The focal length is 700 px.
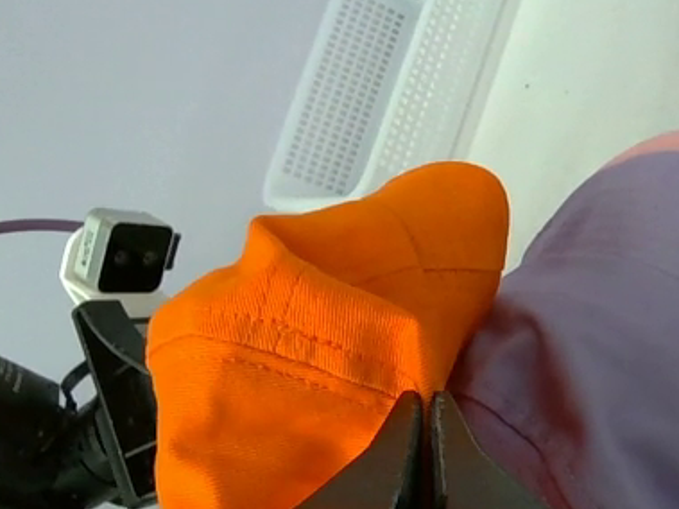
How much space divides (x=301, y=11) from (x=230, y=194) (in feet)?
0.807

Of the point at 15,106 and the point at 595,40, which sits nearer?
the point at 595,40

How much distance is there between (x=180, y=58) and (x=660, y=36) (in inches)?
20.90

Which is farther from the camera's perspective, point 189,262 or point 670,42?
point 189,262

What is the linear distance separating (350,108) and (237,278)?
773 mm

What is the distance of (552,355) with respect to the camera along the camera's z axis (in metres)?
0.194

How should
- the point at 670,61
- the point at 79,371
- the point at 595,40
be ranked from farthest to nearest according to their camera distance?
the point at 595,40 > the point at 670,61 > the point at 79,371

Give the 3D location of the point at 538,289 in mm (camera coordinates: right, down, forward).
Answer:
(65, 11, 222)

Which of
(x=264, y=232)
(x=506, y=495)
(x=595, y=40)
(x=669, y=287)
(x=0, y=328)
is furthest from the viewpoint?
(x=0, y=328)

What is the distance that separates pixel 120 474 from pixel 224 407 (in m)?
0.203

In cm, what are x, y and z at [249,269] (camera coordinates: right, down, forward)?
(-2.1, 0.4, 17.1)

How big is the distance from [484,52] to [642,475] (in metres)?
0.643

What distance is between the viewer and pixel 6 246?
0.777 m

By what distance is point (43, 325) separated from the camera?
0.794m

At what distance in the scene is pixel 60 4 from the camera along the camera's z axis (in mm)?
793

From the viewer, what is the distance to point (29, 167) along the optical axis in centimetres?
78.3

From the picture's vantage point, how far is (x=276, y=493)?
158 mm

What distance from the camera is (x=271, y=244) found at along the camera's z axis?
17.2cm

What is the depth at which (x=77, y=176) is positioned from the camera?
2.637ft

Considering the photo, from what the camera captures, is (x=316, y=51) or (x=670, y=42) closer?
(x=670, y=42)

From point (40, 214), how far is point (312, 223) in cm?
67.6

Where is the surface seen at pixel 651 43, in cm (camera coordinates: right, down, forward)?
(25.0, -17.0, 55.0)

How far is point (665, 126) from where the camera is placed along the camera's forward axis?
19.89 inches
